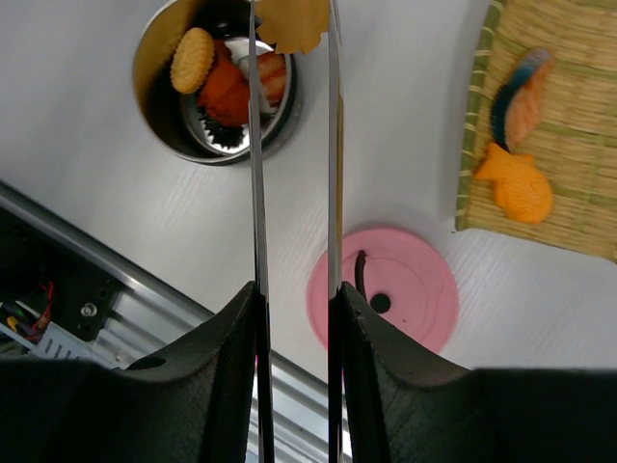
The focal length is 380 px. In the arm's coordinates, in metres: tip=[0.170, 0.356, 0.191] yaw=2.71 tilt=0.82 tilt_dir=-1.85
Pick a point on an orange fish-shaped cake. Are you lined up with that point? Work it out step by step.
Orange fish-shaped cake: pixel (523, 193)
Going straight down, the gripper lands at: (335, 244)
Error right in the image ≈ 0.133 m
Error up in the image ≈ 0.043 m
Image right, in the arm's axes = (cos(yaw), sin(yaw)) = (cos(2.71), sin(2.71)) = (-0.908, 0.418)
Image up, in the arm's axes = (-sin(yaw), cos(yaw)) = (-0.418, -0.908)
Move = error right * image right + error up * image up = 0.133 * (-0.908, 0.418) + 0.043 * (-0.418, -0.908) = (-0.139, 0.017) m
Target = tip + move = (0.170, 0.356) + (-0.139, 0.017) = (0.031, 0.373) m
Distance to move = sqrt((-0.139)^2 + 0.017^2) = 0.140 m
Lined up (within 0.02 m)? 0.140 >= 0.02, so no
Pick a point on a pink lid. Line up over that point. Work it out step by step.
Pink lid: pixel (410, 285)
Going straight down, the gripper lands at: (335, 244)
Error right in the image ≈ 0.062 m
Error up in the image ≈ -0.030 m
Image right, in the arm's axes = (cos(yaw), sin(yaw)) = (cos(2.71), sin(2.71)) = (-0.908, 0.418)
Image up, in the arm's axes = (-sin(yaw), cos(yaw)) = (-0.418, -0.908)
Move = error right * image right + error up * image up = 0.062 * (-0.908, 0.418) + (-0.030) * (-0.418, -0.908) = (-0.044, 0.053) m
Target = tip + move = (0.170, 0.356) + (-0.044, 0.053) = (0.126, 0.409) m
Distance to move = sqrt((-0.044)^2 + 0.053^2) = 0.069 m
Lined up to begin with (within 0.02 m)? 0.069 >= 0.02, so no
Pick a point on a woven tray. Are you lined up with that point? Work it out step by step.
Woven tray: pixel (573, 144)
Going straight down, the gripper lands at: (335, 244)
Error right in the image ≈ 0.178 m
Error up in the image ≈ 0.081 m
Image right, in the arm's axes = (cos(yaw), sin(yaw)) = (cos(2.71), sin(2.71)) = (-0.908, 0.418)
Image up, in the arm's axes = (-sin(yaw), cos(yaw)) = (-0.418, -0.908)
Move = error right * image right + error up * image up = 0.178 * (-0.908, 0.418) + 0.081 * (-0.418, -0.908) = (-0.195, 0.001) m
Target = tip + move = (0.170, 0.356) + (-0.195, 0.001) = (-0.025, 0.357) m
Distance to move = sqrt((-0.195)^2 + 0.001^2) = 0.195 m
Lined up (within 0.02 m)? 0.195 >= 0.02, so no
